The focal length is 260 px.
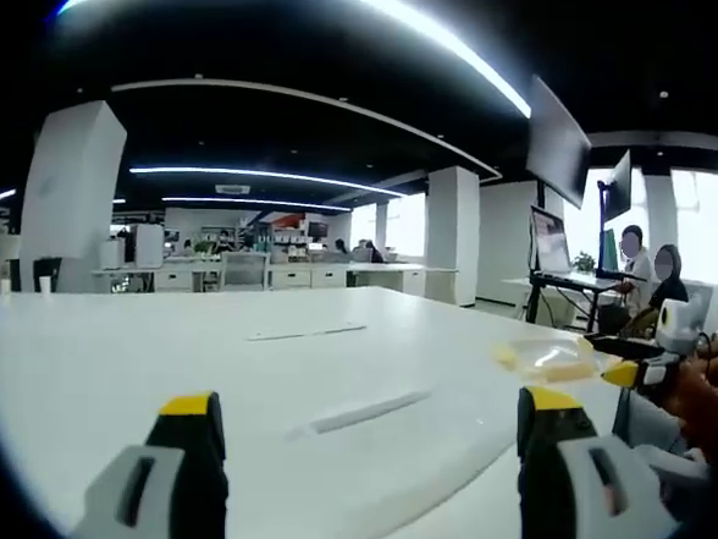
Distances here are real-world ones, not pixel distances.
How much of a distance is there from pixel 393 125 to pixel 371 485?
3650mm

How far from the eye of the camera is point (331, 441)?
0.217 meters

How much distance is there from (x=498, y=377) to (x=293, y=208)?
19.421ft

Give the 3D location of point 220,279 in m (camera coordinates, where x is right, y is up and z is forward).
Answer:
(-1.211, -0.080, 2.012)

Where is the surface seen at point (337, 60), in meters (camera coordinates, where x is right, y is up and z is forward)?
(-0.218, 1.966, 1.820)

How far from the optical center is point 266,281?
2.208 metres

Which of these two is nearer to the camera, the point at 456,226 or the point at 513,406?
the point at 513,406

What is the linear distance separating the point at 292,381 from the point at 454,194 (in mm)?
4534

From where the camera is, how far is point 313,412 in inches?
10.58

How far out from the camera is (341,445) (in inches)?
8.34

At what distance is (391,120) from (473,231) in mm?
2638

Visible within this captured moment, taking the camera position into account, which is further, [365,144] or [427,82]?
[365,144]

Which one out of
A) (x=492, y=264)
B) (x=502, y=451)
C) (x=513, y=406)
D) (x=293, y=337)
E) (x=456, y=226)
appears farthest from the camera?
(x=492, y=264)

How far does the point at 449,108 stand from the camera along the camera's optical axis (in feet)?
8.310

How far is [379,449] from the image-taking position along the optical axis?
0.680ft

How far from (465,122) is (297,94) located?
215.1 centimetres

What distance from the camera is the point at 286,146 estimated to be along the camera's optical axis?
367.1 centimetres

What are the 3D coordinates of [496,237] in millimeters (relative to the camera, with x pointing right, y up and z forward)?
(2852, 675, 4780)

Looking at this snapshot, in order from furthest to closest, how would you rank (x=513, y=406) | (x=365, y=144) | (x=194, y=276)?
(x=365, y=144)
(x=194, y=276)
(x=513, y=406)

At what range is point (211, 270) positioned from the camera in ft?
6.736

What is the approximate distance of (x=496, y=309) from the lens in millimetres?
4163

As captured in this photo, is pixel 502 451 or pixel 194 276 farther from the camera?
pixel 194 276

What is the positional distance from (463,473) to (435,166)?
16.809 ft
